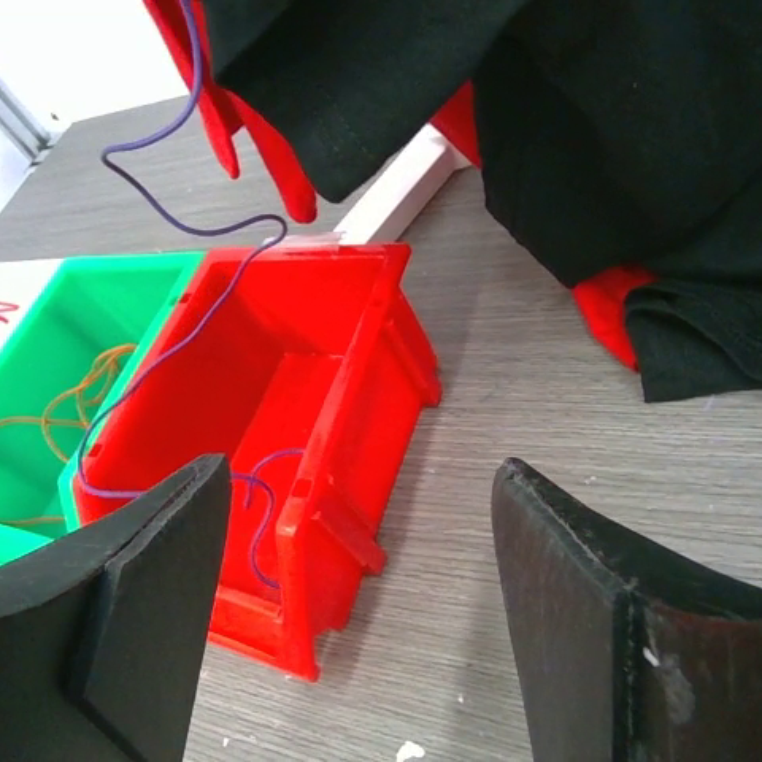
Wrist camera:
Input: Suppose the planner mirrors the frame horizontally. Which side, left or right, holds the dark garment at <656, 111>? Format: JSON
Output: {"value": "left"}
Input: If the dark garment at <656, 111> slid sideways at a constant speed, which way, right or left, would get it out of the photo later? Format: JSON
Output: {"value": "left"}
